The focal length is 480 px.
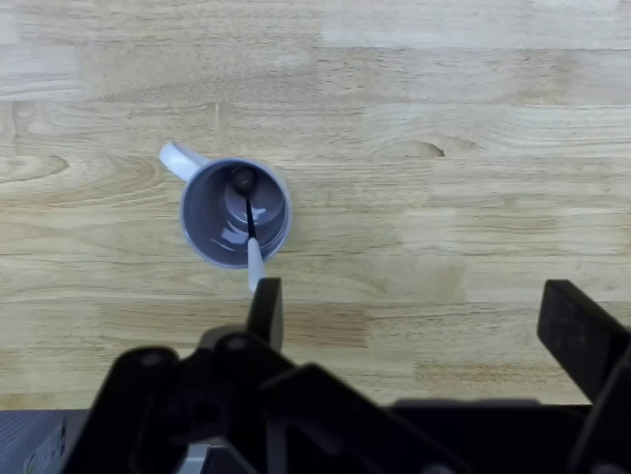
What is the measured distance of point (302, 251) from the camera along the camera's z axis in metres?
0.50

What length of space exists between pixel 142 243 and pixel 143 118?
0.409 ft

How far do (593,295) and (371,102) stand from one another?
31.5 centimetres

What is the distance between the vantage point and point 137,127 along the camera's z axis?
0.47m

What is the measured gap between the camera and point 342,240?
497 millimetres

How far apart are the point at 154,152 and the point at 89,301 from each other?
17.3 cm

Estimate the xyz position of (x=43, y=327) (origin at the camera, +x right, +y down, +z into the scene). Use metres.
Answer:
(-0.288, 0.096, 0.515)

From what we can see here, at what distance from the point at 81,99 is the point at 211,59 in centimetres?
13.2

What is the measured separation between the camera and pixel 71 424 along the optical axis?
1.13m

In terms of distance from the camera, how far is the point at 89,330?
0.52 m

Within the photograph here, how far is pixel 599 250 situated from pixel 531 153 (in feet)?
0.43

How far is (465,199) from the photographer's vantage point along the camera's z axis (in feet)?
1.60

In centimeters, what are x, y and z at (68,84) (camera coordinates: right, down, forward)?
(-23.5, -14.5, 46.5)

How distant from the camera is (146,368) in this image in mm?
103

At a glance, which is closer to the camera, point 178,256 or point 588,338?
point 588,338

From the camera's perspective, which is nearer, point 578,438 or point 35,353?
point 578,438

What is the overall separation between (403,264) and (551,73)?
0.771 ft

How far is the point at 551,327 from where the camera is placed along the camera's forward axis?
15.3 cm

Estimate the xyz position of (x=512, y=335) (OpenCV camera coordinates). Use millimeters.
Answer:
(214, 107, 520)

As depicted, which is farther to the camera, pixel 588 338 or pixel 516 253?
pixel 516 253

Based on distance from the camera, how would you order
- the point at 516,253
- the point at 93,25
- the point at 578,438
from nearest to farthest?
1. the point at 578,438
2. the point at 93,25
3. the point at 516,253

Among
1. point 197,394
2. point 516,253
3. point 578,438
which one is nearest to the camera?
point 578,438

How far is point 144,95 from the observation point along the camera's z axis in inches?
18.38
